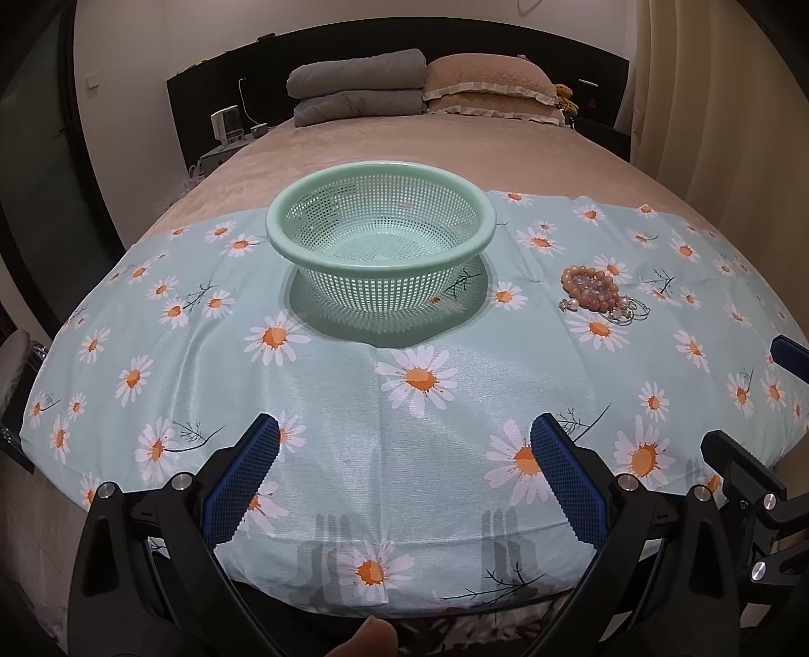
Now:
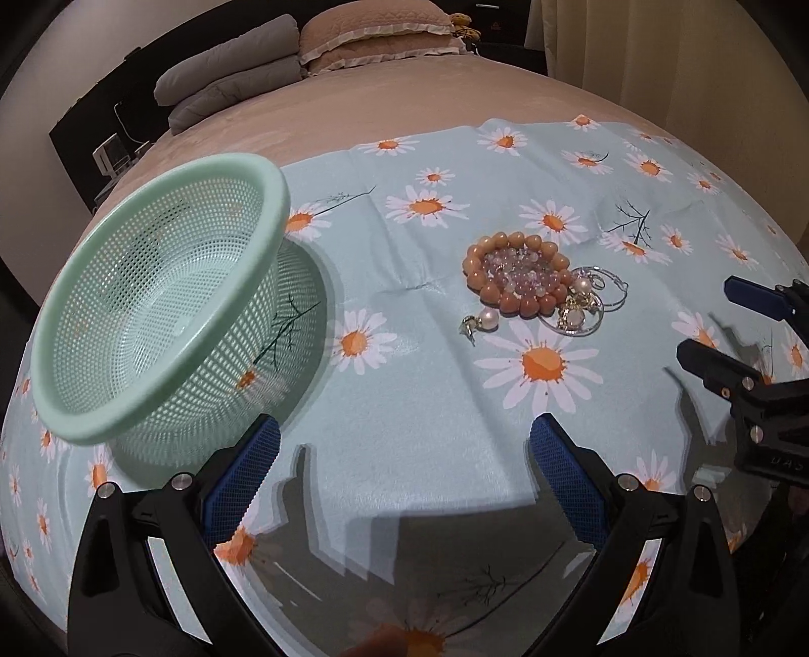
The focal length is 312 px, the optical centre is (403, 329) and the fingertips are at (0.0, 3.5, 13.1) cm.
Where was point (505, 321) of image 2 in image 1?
[580, 309]
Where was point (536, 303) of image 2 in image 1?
[598, 304]
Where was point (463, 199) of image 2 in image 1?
[562, 244]
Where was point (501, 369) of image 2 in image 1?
[579, 326]
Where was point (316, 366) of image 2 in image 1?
[482, 302]
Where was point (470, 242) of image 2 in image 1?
[566, 267]
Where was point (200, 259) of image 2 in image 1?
[386, 227]
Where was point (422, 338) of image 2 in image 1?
[541, 303]
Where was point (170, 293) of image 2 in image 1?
[362, 241]
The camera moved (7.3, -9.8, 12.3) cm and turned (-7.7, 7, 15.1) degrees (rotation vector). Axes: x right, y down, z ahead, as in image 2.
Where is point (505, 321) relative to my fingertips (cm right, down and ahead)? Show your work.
Match in image 1: (580, 309)
Lens distortion: too large to triangulate
Depth ≈ 17.0 cm
Right of the camera ≈ 5.7 cm
Down from the camera ≈ -0.5 cm
Offset = (right, down, depth) − fingertips = (5.7, -0.5, 17.0) − (0.0, 3.5, 13.1) = (5.7, -4.0, 3.9) cm
Between the fingers? no
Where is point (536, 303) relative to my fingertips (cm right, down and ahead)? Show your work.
Match in image 1: (598, 304)
Lens distortion: too large to triangulate
Depth ≈ 17.0 cm
Right of the camera ≈ 7.8 cm
Down from the camera ≈ -1.5 cm
Offset = (right, down, depth) − fingertips = (7.8, -1.5, 17.0) − (0.0, 3.5, 13.1) = (7.8, -5.0, 3.9) cm
Between the fingers? no
